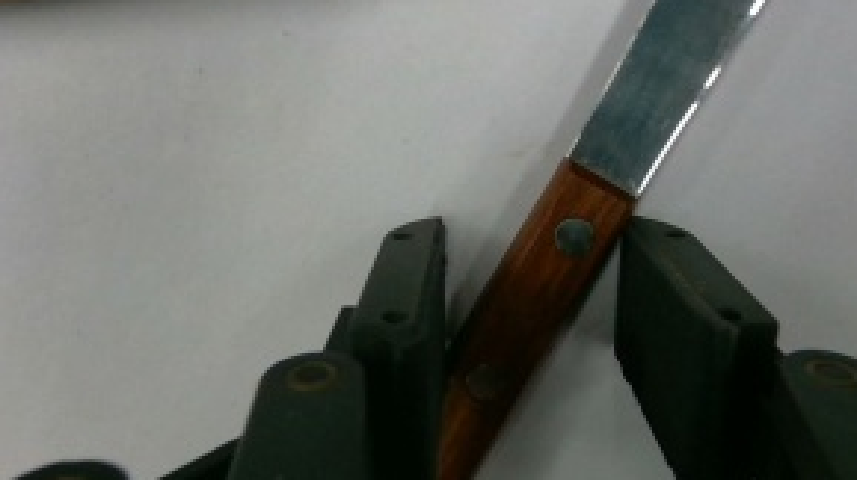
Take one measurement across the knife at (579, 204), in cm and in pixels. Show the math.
True span: about 1.4 cm
Opposite edges: (550, 186), (620, 229)
Apparent span = sqrt((620 - 550)^2 + (229 - 186)^2) = 82 px
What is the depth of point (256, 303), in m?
0.112
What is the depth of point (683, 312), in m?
0.074
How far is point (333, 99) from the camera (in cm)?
10.5
